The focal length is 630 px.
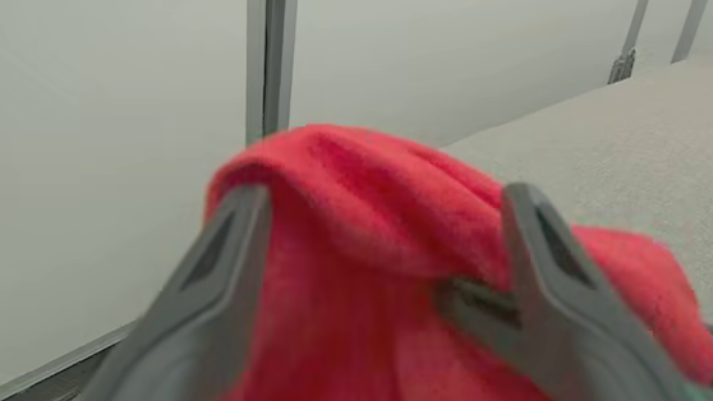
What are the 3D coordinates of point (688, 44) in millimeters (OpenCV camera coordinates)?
(786, -371, 1404)

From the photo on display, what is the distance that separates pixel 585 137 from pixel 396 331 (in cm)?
60.6

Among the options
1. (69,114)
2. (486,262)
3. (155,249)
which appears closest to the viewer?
(486,262)

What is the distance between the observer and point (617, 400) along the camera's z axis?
0.206 ft

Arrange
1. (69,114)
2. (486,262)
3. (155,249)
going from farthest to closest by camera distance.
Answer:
(155,249) → (69,114) → (486,262)

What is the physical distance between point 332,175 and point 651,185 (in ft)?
1.786

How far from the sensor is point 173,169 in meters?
0.725

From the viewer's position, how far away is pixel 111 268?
28.72 inches

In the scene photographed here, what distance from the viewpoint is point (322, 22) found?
2.582ft

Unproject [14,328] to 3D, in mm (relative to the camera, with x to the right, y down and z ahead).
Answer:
(-352, 132, 677)

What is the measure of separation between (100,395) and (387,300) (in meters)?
0.056

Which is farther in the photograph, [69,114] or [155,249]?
[155,249]

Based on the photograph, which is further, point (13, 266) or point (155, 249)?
point (155, 249)

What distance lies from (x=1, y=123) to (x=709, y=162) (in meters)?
0.685

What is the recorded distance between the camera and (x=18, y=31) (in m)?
0.544

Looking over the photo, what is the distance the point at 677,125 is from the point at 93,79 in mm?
638

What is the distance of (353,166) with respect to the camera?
109mm

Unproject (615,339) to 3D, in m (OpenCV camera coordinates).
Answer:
(0.029, 0.015, 0.069)

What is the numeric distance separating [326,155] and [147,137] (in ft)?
2.025

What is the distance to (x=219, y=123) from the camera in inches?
29.22

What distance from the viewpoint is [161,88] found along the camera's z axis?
2.187 ft

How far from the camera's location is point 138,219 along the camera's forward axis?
72.3cm
